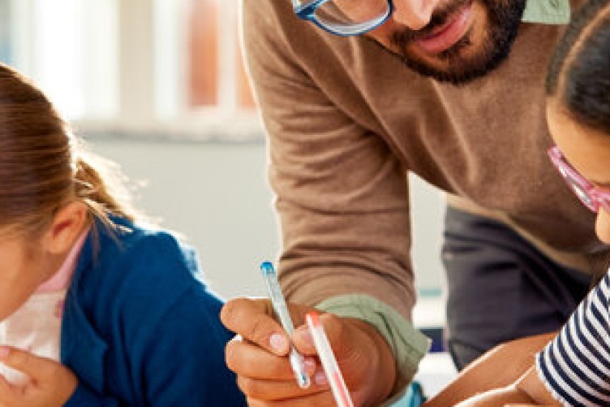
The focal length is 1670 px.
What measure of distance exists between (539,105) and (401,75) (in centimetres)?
15

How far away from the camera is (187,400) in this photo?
5.35 feet

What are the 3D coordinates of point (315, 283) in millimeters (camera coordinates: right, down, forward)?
(12, 83, 1737)

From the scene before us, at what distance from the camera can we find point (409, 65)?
1626mm

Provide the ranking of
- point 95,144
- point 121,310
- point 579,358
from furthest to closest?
point 95,144
point 121,310
point 579,358

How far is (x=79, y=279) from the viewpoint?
1696 millimetres

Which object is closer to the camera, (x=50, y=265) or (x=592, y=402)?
(x=592, y=402)

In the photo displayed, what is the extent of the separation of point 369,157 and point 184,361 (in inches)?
14.1

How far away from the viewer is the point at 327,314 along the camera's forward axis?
152 centimetres

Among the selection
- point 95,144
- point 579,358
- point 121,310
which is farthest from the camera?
point 95,144

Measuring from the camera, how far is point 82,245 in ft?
5.62

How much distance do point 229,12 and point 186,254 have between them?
11.6 feet

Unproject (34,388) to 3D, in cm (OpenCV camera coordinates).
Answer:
(-25, 17, 157)

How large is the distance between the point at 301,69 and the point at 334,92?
45 mm

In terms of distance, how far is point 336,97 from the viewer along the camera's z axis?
71.6 inches

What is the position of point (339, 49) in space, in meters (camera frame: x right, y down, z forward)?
(0.04, -0.16, 1.77)

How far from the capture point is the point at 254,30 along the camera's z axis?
71.8 inches

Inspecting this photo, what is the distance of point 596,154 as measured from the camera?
1100 mm

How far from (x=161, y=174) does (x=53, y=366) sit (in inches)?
129

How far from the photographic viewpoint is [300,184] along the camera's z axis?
1851 millimetres

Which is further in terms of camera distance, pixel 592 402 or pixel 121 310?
pixel 121 310

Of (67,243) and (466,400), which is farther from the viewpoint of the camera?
(67,243)

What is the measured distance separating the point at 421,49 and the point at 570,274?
0.63 m
